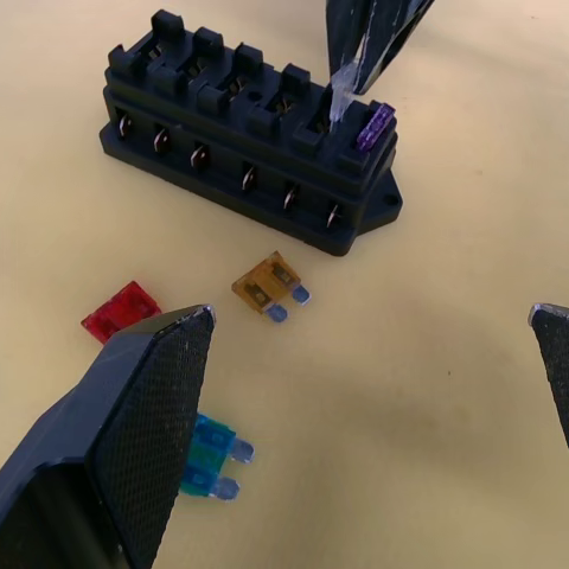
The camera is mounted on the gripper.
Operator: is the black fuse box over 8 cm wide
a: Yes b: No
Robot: b: No
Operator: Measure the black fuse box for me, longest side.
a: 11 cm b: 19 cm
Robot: a: 11 cm
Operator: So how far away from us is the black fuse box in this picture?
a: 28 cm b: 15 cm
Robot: b: 15 cm
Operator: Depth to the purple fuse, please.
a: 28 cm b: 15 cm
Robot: b: 15 cm
